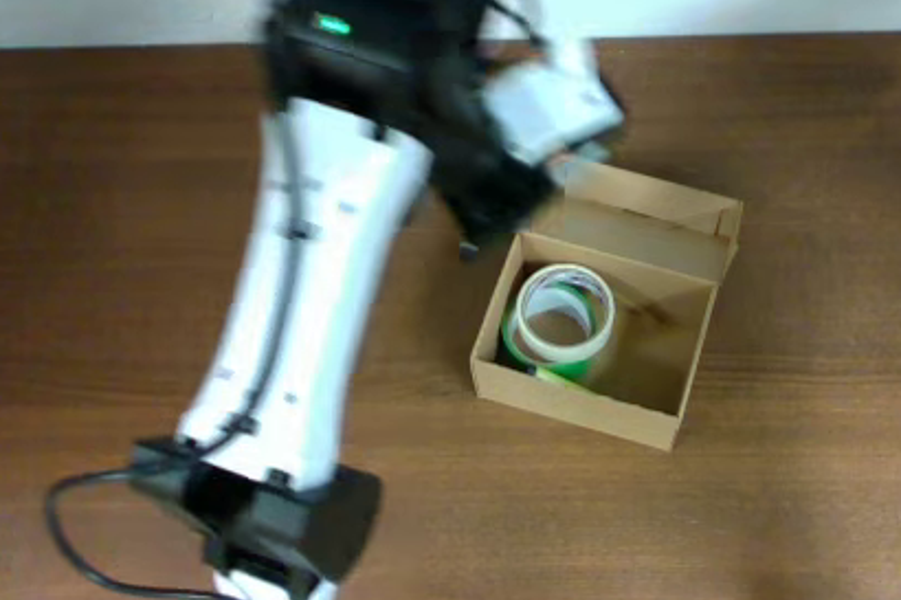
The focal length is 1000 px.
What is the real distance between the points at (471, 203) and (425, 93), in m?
0.153
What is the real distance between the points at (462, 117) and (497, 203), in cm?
7.0
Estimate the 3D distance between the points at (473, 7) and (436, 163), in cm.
9.0
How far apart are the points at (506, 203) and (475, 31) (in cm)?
10.7
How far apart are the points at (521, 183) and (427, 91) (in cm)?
14.9
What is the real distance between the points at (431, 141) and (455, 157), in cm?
2.8
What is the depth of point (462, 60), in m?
0.516
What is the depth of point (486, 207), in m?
0.626
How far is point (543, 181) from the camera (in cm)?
61.8
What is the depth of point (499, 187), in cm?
62.5
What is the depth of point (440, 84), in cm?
49.3
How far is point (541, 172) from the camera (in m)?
0.617
